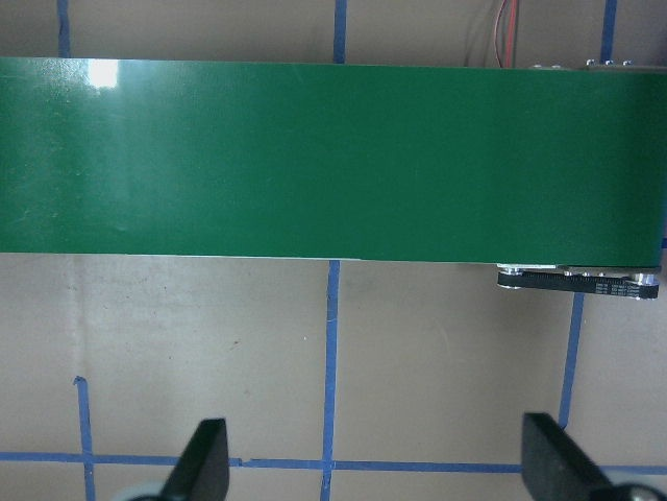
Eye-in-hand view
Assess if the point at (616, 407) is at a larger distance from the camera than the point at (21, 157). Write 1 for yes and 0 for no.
1
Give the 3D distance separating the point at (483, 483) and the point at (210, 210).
approx. 39.2 centimetres
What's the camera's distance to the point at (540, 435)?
approx. 13.1 centimetres
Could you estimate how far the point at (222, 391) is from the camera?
approx. 48.5 centimetres
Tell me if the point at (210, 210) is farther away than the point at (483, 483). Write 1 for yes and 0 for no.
0
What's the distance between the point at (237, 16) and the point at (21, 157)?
approx. 21.2 centimetres
